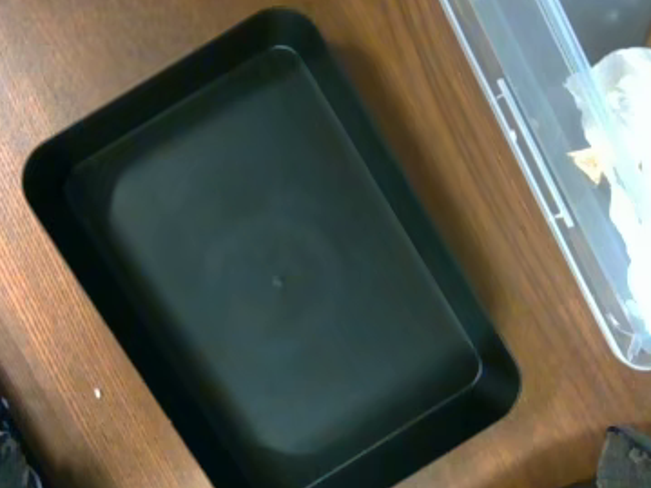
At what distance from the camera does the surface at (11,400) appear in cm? 35.6
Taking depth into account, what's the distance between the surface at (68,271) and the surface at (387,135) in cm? 21.4
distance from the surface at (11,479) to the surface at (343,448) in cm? 30.7
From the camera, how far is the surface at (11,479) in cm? 9.0
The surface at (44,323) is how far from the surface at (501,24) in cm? 33.4
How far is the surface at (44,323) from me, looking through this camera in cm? 35.6
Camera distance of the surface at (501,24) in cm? 36.2
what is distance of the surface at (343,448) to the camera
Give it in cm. 37.5
